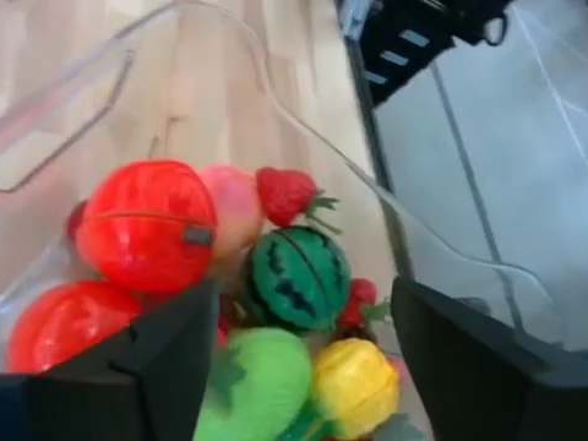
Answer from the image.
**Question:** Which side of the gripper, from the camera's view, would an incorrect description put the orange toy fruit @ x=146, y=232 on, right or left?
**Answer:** Right.

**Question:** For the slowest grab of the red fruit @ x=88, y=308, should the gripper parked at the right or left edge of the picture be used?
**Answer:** Right.

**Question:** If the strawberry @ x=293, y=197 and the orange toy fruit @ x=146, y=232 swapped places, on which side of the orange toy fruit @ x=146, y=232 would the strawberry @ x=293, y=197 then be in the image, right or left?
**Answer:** Left.

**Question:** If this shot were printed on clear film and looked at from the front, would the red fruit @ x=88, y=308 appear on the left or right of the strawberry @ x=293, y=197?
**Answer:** Left.

